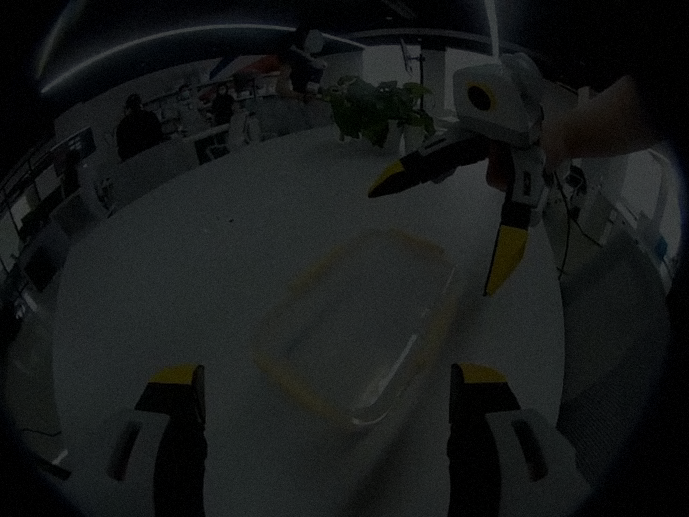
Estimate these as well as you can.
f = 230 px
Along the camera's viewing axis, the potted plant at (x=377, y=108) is 57.6 cm out.
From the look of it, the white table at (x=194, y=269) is 30.6 cm from the camera.
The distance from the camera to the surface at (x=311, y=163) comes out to 64.3 cm.
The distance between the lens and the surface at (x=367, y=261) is 30.6 cm.
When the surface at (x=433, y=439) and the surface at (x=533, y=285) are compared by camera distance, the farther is the surface at (x=533, y=285).
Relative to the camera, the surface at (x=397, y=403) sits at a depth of 16.7 cm.
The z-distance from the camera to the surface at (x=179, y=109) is 260.4 cm.
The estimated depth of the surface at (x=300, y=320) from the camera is 23.9 cm.
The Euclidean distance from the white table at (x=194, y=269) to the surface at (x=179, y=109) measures 438.7 cm.
